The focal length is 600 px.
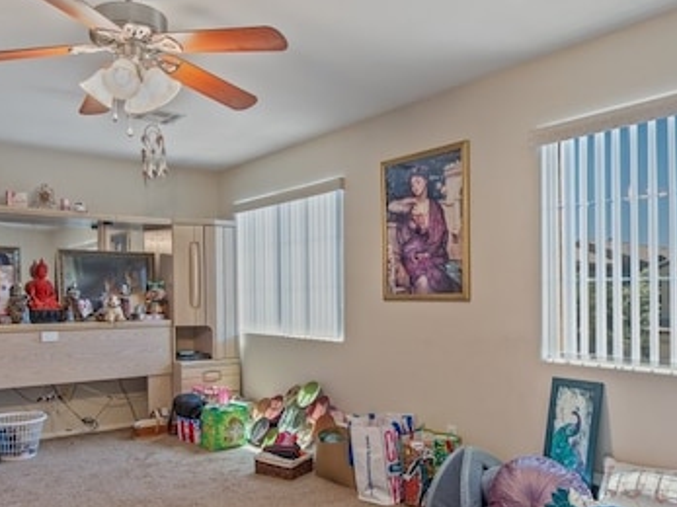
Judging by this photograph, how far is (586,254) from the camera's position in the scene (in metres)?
3.29

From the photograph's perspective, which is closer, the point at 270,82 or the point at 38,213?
the point at 270,82

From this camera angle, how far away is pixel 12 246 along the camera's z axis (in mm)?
4634

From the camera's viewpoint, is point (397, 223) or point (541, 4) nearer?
point (541, 4)

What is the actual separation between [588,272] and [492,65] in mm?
1249

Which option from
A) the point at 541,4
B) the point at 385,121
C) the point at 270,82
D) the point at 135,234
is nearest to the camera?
the point at 541,4

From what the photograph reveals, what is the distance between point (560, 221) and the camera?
3395mm

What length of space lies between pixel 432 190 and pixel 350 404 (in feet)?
5.48

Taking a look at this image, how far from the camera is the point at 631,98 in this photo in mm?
3133

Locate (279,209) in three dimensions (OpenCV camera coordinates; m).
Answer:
(-0.53, -0.37, 5.29)

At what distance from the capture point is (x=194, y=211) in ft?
19.3

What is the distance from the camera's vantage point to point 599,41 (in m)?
3.27

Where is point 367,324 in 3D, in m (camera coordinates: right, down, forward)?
(0.20, 0.52, 4.39)

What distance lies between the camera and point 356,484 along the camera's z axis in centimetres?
354

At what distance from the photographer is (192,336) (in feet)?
18.7

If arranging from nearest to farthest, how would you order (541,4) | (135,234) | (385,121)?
(541,4), (385,121), (135,234)

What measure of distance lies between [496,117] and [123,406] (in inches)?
152

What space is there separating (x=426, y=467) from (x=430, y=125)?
2121 mm

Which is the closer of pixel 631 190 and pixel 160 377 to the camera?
pixel 631 190

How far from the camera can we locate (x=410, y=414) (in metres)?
3.98

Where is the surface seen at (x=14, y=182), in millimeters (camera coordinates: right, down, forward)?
(-2646, -580, 4749)

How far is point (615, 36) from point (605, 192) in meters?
0.74

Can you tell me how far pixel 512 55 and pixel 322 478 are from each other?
2682mm
